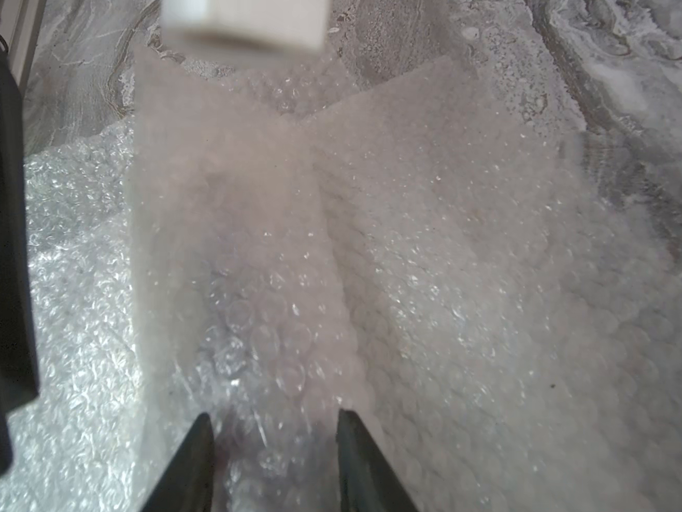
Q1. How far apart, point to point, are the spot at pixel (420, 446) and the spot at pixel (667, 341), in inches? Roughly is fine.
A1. 4

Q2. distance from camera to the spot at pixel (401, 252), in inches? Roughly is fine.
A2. 7

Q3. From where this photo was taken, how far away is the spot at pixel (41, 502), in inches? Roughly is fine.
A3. 5

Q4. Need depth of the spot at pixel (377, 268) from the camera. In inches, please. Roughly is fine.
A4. 7

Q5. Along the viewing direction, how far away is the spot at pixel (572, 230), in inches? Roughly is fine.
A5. 7

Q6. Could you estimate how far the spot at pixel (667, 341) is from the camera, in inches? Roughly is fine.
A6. 6

